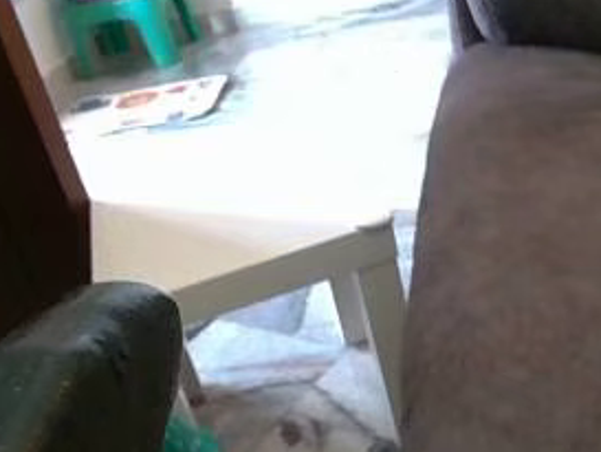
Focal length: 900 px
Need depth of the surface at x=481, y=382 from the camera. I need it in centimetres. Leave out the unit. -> 36.0
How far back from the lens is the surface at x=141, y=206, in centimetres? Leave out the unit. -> 117.6
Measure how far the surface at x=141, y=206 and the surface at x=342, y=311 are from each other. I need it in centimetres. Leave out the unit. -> 38.0
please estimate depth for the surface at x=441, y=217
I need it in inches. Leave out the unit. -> 21.2
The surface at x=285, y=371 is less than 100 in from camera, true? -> yep
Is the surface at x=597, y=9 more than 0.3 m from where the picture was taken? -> yep
